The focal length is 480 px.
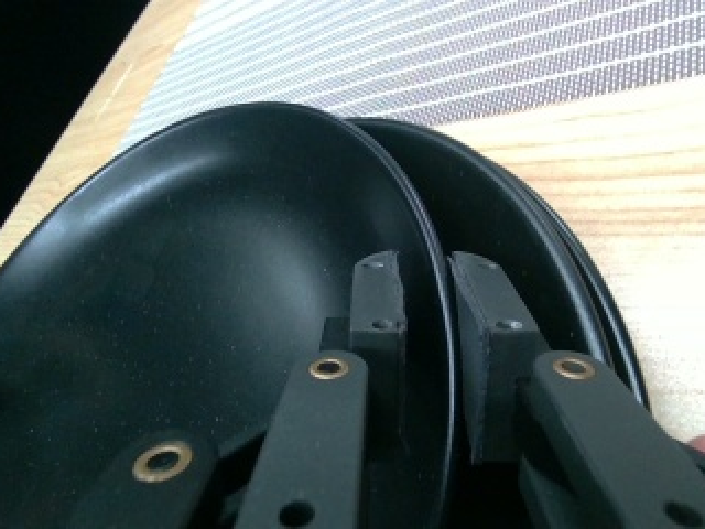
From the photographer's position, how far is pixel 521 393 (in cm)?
7.1

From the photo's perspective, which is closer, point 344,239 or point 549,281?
point 549,281

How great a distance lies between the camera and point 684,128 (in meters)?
0.130

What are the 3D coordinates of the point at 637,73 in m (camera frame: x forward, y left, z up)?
(0.147, -0.092, 0.061)

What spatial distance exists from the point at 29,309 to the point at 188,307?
69mm

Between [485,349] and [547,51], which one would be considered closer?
[485,349]

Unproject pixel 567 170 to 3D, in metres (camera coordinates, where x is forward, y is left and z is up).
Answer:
(0.146, -0.068, 0.029)

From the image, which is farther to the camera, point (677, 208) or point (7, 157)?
point (7, 157)

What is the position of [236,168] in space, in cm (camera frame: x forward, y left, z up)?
(18.8, 4.4, 3.7)

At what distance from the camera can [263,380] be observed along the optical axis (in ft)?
0.499

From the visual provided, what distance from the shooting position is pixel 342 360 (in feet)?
0.231

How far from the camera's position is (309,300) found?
153 millimetres

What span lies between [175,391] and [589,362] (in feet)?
0.477

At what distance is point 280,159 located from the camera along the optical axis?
174mm

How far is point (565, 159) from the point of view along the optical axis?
149mm

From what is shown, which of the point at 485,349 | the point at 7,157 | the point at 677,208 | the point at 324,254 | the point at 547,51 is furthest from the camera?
the point at 7,157

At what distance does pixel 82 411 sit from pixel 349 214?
12.3 centimetres

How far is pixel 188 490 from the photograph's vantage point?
52mm

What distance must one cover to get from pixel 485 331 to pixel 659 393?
62 millimetres

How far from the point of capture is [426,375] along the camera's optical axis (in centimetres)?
9.2

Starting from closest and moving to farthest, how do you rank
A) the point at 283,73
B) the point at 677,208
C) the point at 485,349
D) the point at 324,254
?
the point at 485,349 < the point at 677,208 < the point at 324,254 < the point at 283,73

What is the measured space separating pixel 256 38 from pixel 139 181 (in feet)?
0.625
